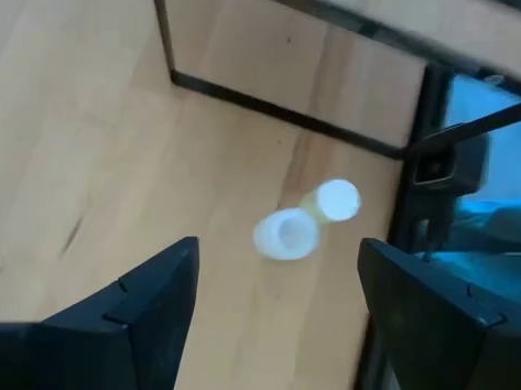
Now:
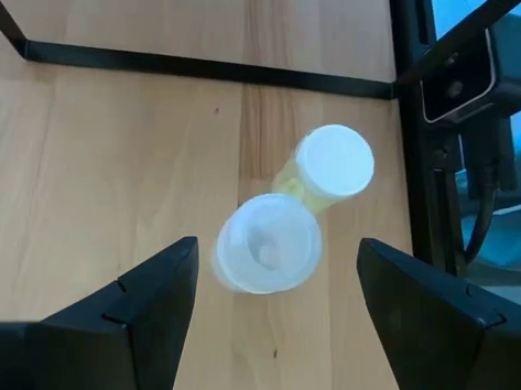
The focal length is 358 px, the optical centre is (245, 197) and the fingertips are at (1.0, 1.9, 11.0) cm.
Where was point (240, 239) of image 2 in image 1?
[273, 229]
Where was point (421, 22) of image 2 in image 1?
[436, 112]
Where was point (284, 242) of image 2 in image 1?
[299, 236]
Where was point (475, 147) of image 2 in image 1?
[436, 208]
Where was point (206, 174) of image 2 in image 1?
[262, 183]
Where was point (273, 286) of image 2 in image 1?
[287, 257]
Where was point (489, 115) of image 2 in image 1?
[448, 191]
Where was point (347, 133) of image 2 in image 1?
[348, 188]
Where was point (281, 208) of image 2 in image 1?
[300, 217]
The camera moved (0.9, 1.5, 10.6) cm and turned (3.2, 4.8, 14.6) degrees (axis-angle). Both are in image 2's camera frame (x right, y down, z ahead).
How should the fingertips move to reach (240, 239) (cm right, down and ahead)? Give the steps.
Match in image 1: (273, 229)
Lens distortion: small, but there's too little parallax to triangulate reliably
Estimated depth ~ 11.7 cm
Right of the camera = (x - centre x) * depth / focal length = (240 - 245) * 11.7 / 358 = -0.2 cm
Down from the camera = (y - centre y) * depth / focal length = (239 - 197) * 11.7 / 358 = 1.4 cm
From the fingertips = (right, down, depth) - fingertips = (-0.2, 1.4, 11.7) - (1.0, 1.9, 11.0) = (-1.2, -0.5, 0.7) cm
Is that point where the fingertips would close? maybe
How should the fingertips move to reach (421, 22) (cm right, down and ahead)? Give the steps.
Match in image 1: (436, 112)
Lens distortion: small
Without the rotation = (436, 112) rotated by (-3.2, -4.8, -14.6) degrees = (374, 96)
Disparity in y = 96 - 22 = 74 px
Pixels from centre = 96 - 197 = -101 px
Depth = (focal length * move down - pixels from centre * move ahead) / disparity = (358 * 1.5 - (-101) * 10.6) / 74 = (537 - (-1070.6)) / 74 = 1607.6 / 74 = 21.7 cm
Right of the camera ~ 10.8 cm
Down from the camera ~ -10.8 cm
From the fingertips = (right, down, depth) - fingertips = (10.8, -10.8, 21.7) - (1.0, 1.9, 11.0) = (9.8, -12.7, 10.7) cm
Is that point where the fingertips would close? no
